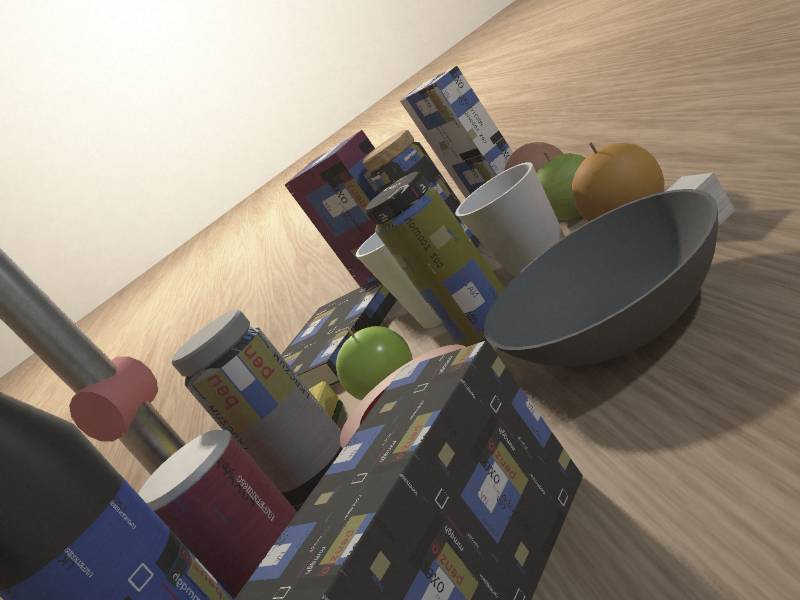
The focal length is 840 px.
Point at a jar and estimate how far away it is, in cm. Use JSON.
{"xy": [436, 256], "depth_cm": 66.8}
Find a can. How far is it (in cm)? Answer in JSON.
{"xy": [219, 506], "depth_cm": 50.6}
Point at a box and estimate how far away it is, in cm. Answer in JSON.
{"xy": [458, 129], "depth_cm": 91.9}
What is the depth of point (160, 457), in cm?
80.4
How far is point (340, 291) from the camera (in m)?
1.172
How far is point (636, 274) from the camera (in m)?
0.610
